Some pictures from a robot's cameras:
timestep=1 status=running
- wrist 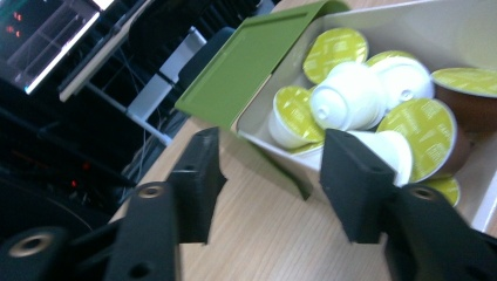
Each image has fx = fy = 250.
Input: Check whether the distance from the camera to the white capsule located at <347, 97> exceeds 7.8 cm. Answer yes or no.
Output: yes
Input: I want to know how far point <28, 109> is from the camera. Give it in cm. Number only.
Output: 134.9
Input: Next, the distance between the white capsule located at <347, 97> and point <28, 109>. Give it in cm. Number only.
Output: 171.9
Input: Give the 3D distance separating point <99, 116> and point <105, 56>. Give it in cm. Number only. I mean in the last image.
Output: 61.1
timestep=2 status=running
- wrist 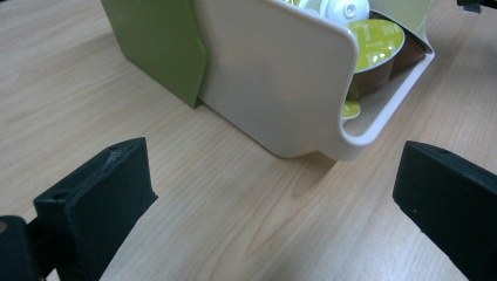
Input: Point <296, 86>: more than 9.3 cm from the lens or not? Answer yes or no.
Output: yes
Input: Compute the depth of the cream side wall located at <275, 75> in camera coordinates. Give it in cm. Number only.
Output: 13.9
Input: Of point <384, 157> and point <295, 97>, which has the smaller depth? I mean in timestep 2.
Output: point <295, 97>
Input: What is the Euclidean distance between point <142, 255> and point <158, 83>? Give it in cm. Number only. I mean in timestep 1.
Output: 195.3
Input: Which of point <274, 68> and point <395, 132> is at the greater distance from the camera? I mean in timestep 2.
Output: point <395, 132>
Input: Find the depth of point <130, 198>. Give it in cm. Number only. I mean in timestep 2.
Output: 7.4
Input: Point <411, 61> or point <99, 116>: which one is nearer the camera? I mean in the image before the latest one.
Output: point <411, 61>
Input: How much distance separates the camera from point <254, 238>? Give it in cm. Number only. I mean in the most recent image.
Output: 15.7
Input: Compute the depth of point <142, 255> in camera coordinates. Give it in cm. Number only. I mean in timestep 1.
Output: 5.0
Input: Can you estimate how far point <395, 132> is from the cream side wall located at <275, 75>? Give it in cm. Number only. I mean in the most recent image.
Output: 13.4
